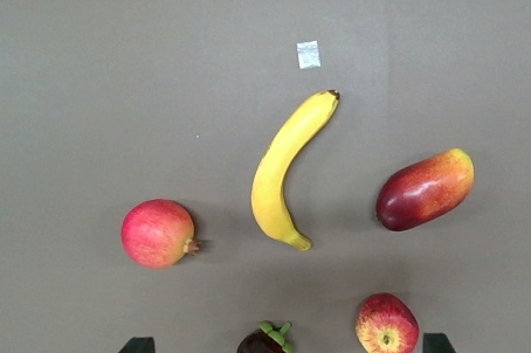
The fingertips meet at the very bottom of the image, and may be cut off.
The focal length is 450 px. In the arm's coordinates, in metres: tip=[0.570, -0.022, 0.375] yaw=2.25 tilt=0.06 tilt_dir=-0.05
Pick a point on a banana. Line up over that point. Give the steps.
Banana: at (271, 213)
Spot straight below the gripper: (324, 185)
Error right in the picture ~ -0.058 m
Error up in the picture ~ -0.026 m
Picture right, in the arm's axes = (cos(yaw), sin(yaw)) = (cos(2.25), sin(2.25)) = (-0.628, 0.778)
Picture up, in the arm's axes = (-sin(yaw), cos(yaw)) = (-0.778, -0.628)
Move = error right * picture right + error up * picture up = -0.058 * (-0.628, 0.778) + (-0.026) * (-0.778, -0.628) = (0.057, -0.029) m
Goal = tip + move = (0.570, -0.022) + (0.057, -0.029) = (0.627, -0.051) m
Distance to move = sqrt(0.057**2 + (-0.029)**2) = 0.064 m
Lined up before moving (within 0.02 m)? 0.064 >= 0.02, so no
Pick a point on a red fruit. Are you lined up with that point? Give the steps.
Red fruit: at (157, 228)
Spot straight below the gripper: (324, 185)
Error right in the picture ~ -0.178 m
Error up in the picture ~ -0.035 m
Picture right, in the arm's axes = (cos(yaw), sin(yaw)) = (cos(2.25), sin(2.25)) = (-0.628, 0.778)
Picture up, in the arm's axes = (-sin(yaw), cos(yaw)) = (-0.778, -0.628)
Move = error right * picture right + error up * picture up = -0.178 * (-0.628, 0.778) + (-0.035) * (-0.778, -0.628) = (0.139, -0.117) m
Goal = tip + move = (0.570, -0.022) + (0.139, -0.117) = (0.709, -0.139) m
Distance to move = sqrt(0.139**2 + (-0.117)**2) = 0.182 m
Lined up (within 0.02 m)? 0.182 >= 0.02, so no
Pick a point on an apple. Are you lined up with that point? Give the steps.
Apple: at (385, 322)
Spot straight below the gripper: (324, 185)
Error right in the picture ~ 0.067 m
Error up in the picture ~ -0.143 m
Picture right, in the arm's axes = (cos(yaw), sin(yaw)) = (cos(2.25), sin(2.25)) = (-0.628, 0.778)
Picture up, in the arm's axes = (-sin(yaw), cos(yaw)) = (-0.778, -0.628)
Move = error right * picture right + error up * picture up = 0.067 * (-0.628, 0.778) + (-0.143) * (-0.778, -0.628) = (0.069, 0.142) m
Goal = tip + move = (0.570, -0.022) + (0.069, 0.142) = (0.639, 0.120) m
Distance to move = sqrt(0.069**2 + 0.142**2) = 0.158 m
Lined up (within 0.02 m)? 0.158 >= 0.02, so no
